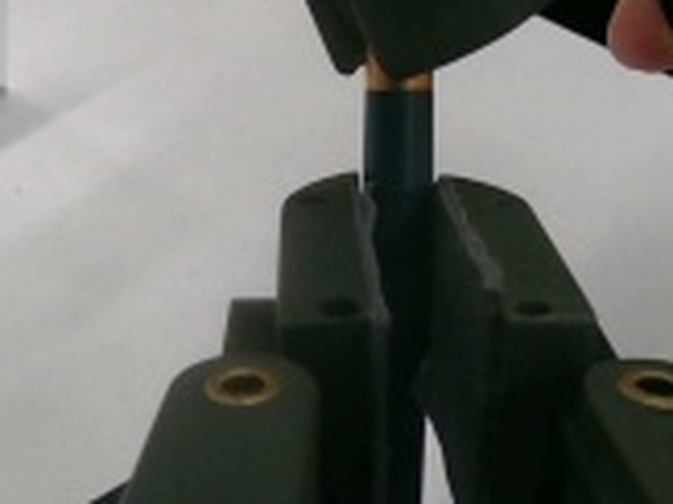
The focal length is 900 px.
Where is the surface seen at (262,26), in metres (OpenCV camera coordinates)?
(-0.033, -0.099, 0.412)

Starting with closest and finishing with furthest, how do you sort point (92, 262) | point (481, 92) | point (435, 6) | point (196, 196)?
1. point (435, 6)
2. point (92, 262)
3. point (196, 196)
4. point (481, 92)

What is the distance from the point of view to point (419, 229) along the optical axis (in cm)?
9.4

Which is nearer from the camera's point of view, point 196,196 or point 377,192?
point 377,192

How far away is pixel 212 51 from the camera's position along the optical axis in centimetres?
38.6

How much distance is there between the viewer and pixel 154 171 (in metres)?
0.314

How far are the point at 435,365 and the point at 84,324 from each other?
17.9 centimetres

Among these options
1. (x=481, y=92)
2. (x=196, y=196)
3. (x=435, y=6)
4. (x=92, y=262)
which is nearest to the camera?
(x=435, y=6)

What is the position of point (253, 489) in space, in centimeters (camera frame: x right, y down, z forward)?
(-0.6, 1.6, 6.0)

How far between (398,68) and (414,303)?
25 millimetres

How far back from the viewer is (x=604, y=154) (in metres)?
0.402

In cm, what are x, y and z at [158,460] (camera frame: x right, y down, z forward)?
(-1.3, 1.5, 6.3)

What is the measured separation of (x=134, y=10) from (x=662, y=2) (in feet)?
0.911

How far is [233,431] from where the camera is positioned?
0.217 feet

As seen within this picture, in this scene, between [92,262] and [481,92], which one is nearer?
[92,262]

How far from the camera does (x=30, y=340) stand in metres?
0.245

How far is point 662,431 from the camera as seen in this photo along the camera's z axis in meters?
0.067

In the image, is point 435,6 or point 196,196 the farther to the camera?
point 196,196

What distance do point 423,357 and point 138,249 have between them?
0.650ft

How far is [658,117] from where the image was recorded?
0.442 m

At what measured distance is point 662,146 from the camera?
1.382 feet

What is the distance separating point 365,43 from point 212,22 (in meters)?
0.324
